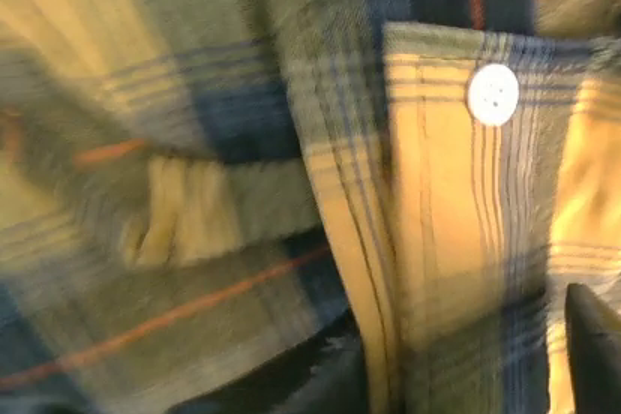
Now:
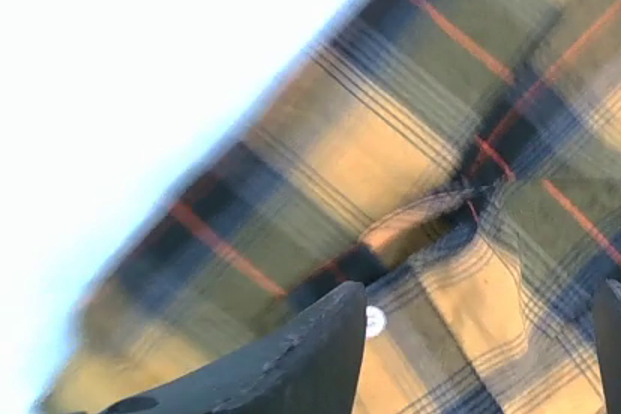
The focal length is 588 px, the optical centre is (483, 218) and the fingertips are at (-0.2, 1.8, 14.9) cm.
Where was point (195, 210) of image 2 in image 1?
out of view
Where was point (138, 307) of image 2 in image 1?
out of view
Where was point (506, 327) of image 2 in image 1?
out of view
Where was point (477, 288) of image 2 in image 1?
out of view
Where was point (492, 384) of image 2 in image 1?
[552, 293]
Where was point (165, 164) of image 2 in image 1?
out of view
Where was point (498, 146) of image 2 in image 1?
out of view
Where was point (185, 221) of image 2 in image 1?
out of view
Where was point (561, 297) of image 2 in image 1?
out of view
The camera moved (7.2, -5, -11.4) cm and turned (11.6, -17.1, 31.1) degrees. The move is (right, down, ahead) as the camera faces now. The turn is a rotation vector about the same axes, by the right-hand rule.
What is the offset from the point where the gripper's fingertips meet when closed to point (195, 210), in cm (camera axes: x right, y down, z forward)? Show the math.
In image 1: out of view, so can't triangulate
Depth: about 24.8 cm
Right of the camera = (x - centre x) * depth / focal length = (195 - 483) * 24.8 / 588 = -12.1 cm
Down from the camera = (y - centre y) * depth / focal length = (210 - 218) * 24.8 / 588 = -0.3 cm
From the fingertips = (right, down, depth) - fingertips = (-12.1, -0.3, 24.8) - (-0.2, 1.8, 14.9) = (-11.9, -2.1, 9.9) cm
Between the fingers? no
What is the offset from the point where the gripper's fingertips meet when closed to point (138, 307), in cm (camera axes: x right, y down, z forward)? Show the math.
In image 1: out of view, so can't triangulate
Depth: about 23.8 cm
Right of the camera: about -14.2 cm
Down from the camera: about 3.7 cm
From the fingertips = (right, down, depth) - fingertips = (-14.2, 3.7, 23.8) - (-0.2, 1.8, 14.9) = (-14.0, 1.9, 8.9) cm
Between the fingers? no
